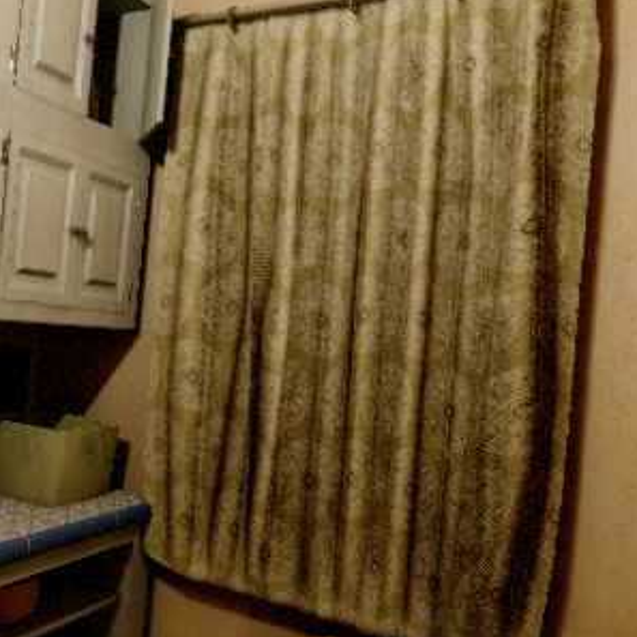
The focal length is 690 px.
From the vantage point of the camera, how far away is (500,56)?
1752 mm

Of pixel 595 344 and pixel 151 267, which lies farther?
pixel 151 267

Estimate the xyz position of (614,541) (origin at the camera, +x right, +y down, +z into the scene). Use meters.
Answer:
(0.70, 0.54, 1.69)

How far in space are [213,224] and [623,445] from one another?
1279mm

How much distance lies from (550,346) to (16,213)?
1.41 m

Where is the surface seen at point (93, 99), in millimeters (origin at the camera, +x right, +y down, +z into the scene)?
(-729, -699, 2171)

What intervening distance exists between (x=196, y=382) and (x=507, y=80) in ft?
3.96

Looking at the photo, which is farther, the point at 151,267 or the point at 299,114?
the point at 151,267

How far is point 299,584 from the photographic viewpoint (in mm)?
1926

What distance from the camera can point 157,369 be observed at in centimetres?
215

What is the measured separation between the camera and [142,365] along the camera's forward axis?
2.30 m

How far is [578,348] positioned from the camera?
175 cm

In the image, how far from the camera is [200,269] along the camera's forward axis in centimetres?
211

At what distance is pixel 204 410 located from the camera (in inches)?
83.0

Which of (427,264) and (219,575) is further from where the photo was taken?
(219,575)

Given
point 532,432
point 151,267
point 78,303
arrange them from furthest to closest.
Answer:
point 151,267
point 78,303
point 532,432

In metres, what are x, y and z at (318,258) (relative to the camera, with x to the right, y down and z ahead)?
(-0.01, -0.17, 1.95)

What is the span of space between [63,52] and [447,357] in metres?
1.35

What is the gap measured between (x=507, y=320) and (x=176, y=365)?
1.00 meters

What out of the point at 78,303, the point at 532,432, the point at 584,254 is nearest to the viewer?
the point at 532,432

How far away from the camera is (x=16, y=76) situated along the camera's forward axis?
1754mm

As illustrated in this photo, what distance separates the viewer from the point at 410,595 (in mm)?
1780

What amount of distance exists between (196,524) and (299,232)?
3.13 ft
